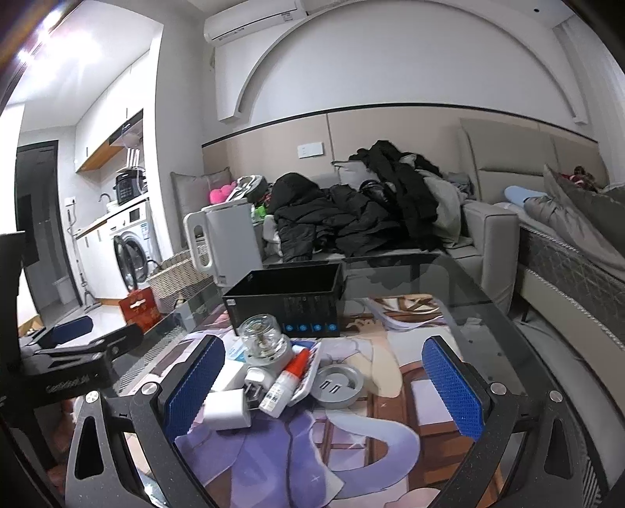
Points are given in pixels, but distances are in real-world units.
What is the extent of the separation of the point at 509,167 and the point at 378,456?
66.84 inches

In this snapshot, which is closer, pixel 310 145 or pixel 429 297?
pixel 429 297

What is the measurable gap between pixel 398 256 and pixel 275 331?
0.486m

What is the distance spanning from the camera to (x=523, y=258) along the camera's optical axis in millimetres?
816

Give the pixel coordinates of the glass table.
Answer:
[449,281]

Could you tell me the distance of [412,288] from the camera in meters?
0.446

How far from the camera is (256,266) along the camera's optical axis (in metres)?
0.637

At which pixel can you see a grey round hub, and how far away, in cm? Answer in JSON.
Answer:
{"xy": [337, 386], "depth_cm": 22.0}

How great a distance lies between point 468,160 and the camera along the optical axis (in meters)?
1.170

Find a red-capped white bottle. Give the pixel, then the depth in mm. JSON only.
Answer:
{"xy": [287, 381], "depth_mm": 220}

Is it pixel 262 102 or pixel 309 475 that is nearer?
pixel 309 475

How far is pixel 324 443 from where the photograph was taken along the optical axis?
0.171 m

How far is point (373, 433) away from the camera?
0.173m

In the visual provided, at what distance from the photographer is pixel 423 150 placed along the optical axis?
1.315 m

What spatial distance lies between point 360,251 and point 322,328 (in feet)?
2.127

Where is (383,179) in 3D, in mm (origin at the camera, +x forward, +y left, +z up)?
(1071, -289, 438)

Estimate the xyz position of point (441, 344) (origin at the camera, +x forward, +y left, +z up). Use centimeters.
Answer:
(9.2, -5.2, -3.2)

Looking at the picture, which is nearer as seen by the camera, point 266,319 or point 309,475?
point 309,475

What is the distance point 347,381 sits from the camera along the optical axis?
225mm

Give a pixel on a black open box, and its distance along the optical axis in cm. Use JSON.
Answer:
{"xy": [284, 299], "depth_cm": 31.0}

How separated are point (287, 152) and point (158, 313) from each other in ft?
4.482

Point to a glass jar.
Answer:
[261,337]
